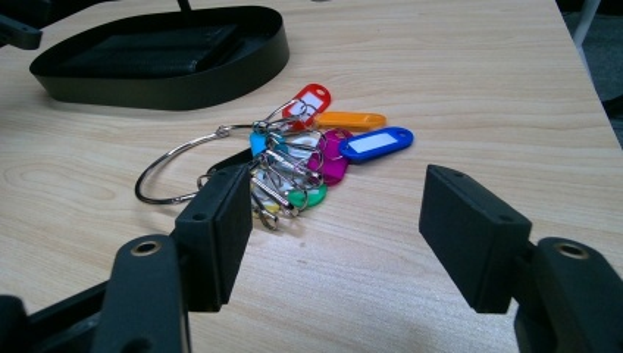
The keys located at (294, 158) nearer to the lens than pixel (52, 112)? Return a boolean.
True
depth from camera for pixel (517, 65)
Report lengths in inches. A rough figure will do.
The depth is 9in.
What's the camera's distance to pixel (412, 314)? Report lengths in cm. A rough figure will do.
12cm.
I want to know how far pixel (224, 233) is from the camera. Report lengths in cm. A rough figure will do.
Looks like 7cm.
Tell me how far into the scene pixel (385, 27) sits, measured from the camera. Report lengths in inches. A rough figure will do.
About 13in from the camera.
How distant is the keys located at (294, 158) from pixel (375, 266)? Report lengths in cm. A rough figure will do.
My estimate is 8cm.
